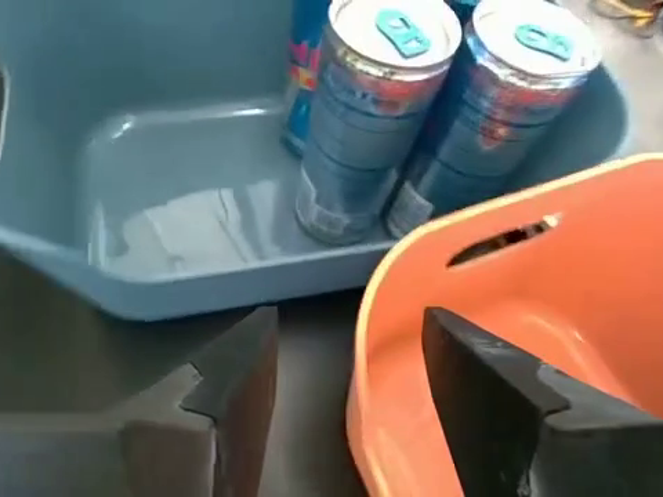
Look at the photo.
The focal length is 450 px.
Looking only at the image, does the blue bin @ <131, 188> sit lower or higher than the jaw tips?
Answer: higher
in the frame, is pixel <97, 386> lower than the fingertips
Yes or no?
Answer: yes
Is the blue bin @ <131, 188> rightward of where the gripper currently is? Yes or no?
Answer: no
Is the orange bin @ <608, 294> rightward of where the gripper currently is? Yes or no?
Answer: yes
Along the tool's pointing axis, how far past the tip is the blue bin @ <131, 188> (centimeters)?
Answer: 17.7 centimeters
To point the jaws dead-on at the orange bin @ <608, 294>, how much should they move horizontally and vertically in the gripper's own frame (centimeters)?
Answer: right: 14.2 centimeters and down: 4.4 centimeters
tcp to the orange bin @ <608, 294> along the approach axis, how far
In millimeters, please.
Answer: 107 millimeters
